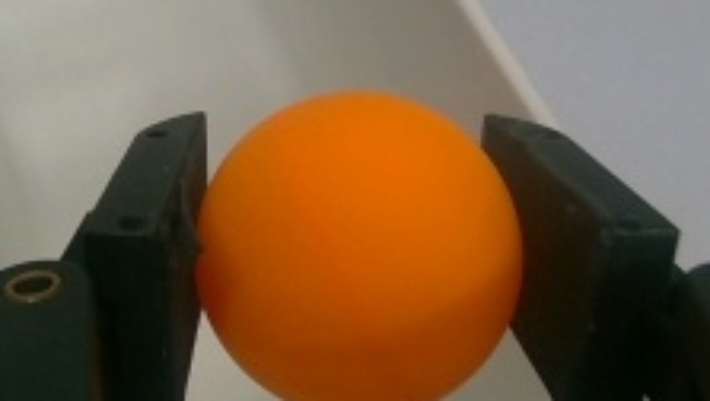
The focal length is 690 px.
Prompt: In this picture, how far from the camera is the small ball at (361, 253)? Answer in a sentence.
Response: The small ball at (361, 253) is at a depth of 80 mm.

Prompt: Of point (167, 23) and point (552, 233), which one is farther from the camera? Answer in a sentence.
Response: Out of point (552, 233) and point (167, 23), the one further from the camera is point (167, 23).

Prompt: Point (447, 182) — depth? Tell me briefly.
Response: Point (447, 182) sits 85 mm from the camera.

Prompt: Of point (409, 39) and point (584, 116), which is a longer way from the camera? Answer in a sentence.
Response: From the camera's viewpoint, the farther of point (409, 39) and point (584, 116) is point (584, 116).

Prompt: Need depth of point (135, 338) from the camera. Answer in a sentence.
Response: From the look of it, point (135, 338) is 78 mm from the camera.

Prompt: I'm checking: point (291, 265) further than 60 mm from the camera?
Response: Yes.

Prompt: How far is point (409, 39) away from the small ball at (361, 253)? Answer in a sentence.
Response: distance from point (409, 39) to the small ball at (361, 253) is roughly 78 mm

